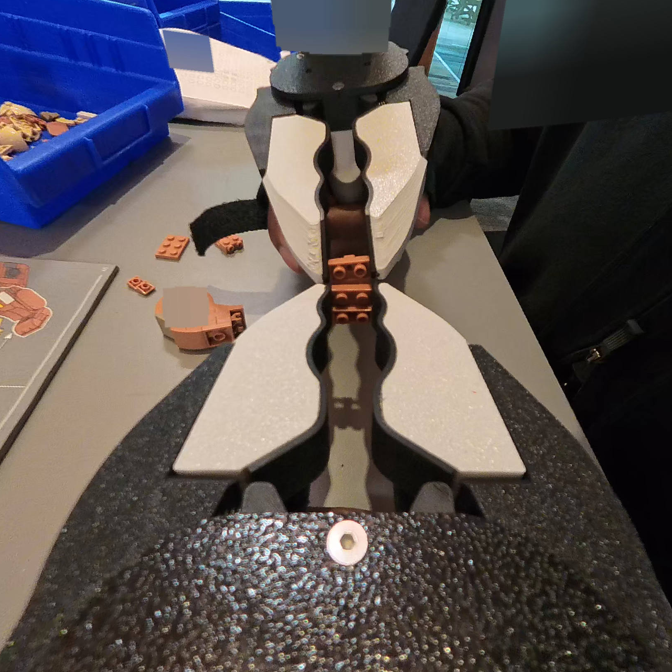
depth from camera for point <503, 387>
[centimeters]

7.9 centimeters

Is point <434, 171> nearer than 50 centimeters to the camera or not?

Yep

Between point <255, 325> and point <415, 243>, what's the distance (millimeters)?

229 millimeters

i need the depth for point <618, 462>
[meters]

0.181 meters

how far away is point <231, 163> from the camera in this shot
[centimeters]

34.4 centimeters

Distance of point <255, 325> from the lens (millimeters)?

103 millimeters

